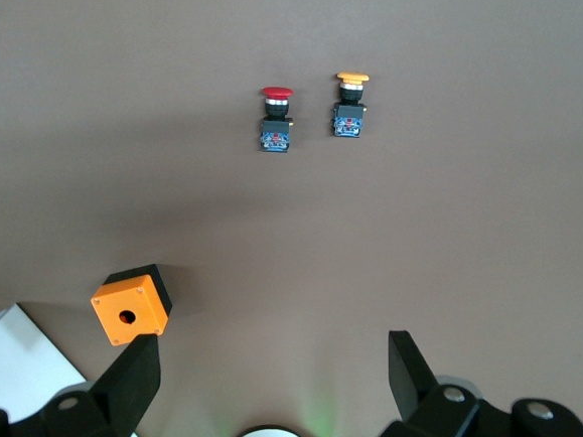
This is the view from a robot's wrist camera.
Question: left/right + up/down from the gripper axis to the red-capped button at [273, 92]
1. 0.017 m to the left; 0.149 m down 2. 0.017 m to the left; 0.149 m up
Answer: 2

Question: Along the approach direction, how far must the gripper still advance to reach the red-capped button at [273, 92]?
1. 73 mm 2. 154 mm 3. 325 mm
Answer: 3

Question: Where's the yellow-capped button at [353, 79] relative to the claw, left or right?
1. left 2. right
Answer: 2

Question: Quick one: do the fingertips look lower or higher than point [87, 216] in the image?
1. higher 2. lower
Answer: 2

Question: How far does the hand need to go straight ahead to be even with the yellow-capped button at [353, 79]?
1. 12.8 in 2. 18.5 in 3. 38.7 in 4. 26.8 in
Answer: 1

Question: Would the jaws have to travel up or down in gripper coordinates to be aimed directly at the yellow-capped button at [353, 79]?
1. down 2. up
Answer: 2

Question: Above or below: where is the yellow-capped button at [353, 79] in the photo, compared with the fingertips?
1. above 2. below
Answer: 1

